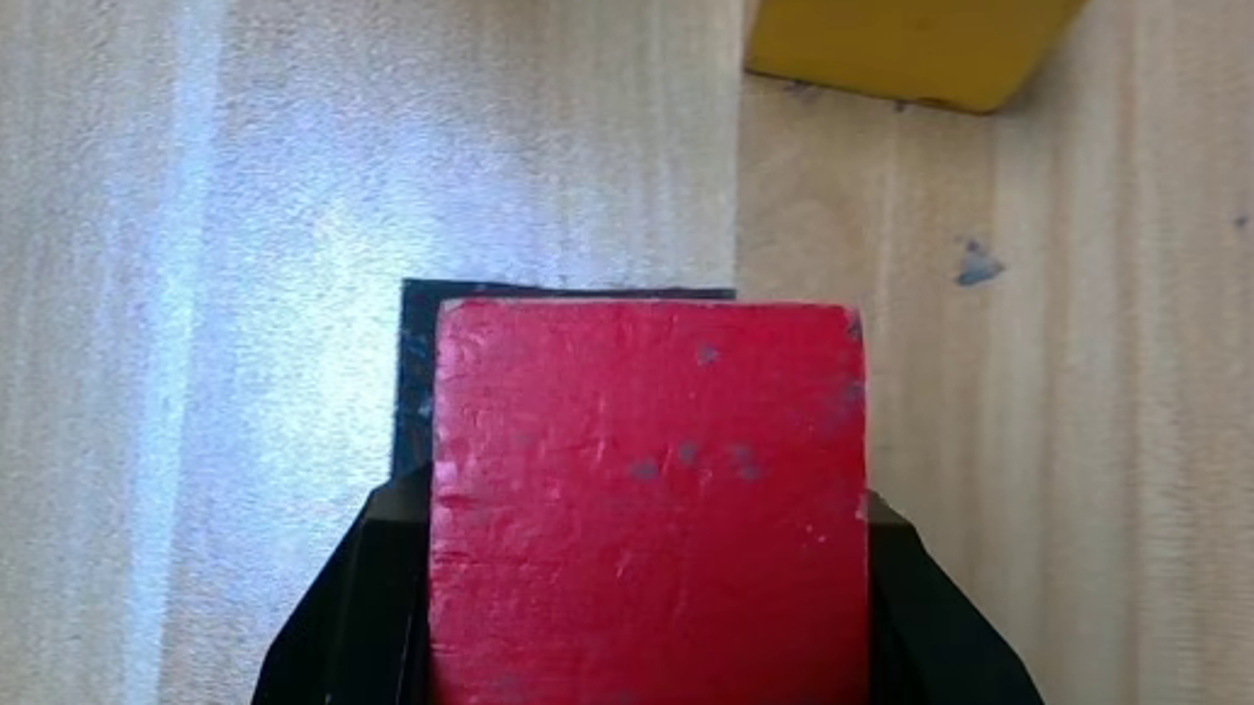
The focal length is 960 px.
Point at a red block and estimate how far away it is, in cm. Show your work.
Location: (647, 511)
Edges: (431, 512), (866, 516)
Size in pixels = √((866 - 431)² + (516 - 512)²) = 435 px
True size ≈ 4.0 cm
Distance from the camera = focal length × true size / size in pixels = 960 × 4.0 / 435 = 8.8 cm
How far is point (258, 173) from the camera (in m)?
0.148
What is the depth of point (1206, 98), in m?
0.138
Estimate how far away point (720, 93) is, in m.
0.144
